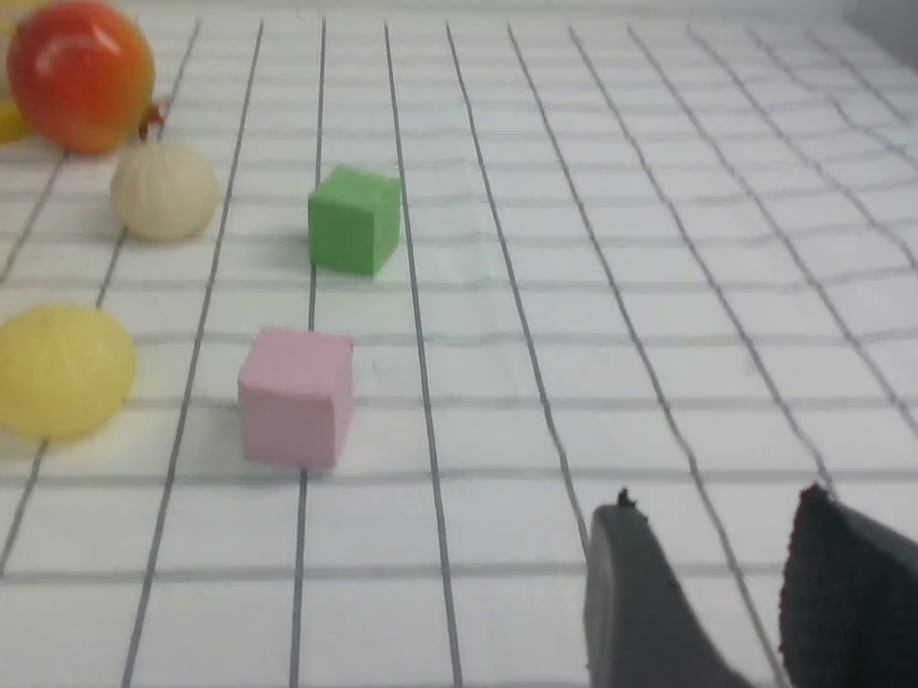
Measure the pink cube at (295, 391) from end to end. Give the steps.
Physical size ≈ 4.9 cm
Endpoints: (287, 464), (303, 331)
Apparent size = √((303 − 287)² + (464 − 331)²) = 134 px
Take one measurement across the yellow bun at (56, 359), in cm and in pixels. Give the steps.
Physical size ≈ 4.8 cm
Endpoints: (56, 305), (56, 438)
Apparent size = 438 − 305 = 133 px
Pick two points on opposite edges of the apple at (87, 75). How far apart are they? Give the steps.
Physical size ≈ 7.4 cm
Endpoints: (9, 85), (153, 68)
Apparent size = √((153 − 9)² + (85 − 68)²) = 145 px
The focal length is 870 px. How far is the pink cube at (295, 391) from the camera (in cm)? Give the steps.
Distance = focal length × physical size ÷ apparent size = 870 × 4.9 ÷ 134 = 31.8 cm
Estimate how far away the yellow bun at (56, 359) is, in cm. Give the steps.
Distance = focal length × physical size ÷ apparent size = 870 × 4.8 ÷ 133 = 31.4 cm
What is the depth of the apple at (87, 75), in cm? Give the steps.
Distance = focal length × physical size ÷ apparent size = 870 × 7.4 ÷ 145 = 44.4 cm
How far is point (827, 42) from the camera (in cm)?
64.9
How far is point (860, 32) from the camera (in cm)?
67.0
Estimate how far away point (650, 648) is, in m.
0.084
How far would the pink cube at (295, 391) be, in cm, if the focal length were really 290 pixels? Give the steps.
Distance = focal length × physical size ÷ apparent size = 290 × 4.9 ÷ 134 = 10.6 cm
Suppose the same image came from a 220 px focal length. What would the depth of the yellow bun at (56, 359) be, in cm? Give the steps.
Distance = focal length × physical size ÷ apparent size = 220 × 4.8 ÷ 133 = 7.9 cm
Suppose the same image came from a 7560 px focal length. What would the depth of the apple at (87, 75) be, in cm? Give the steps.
Distance = focal length × physical size ÷ apparent size = 7560 × 7.4 ÷ 145 = 385.8 cm
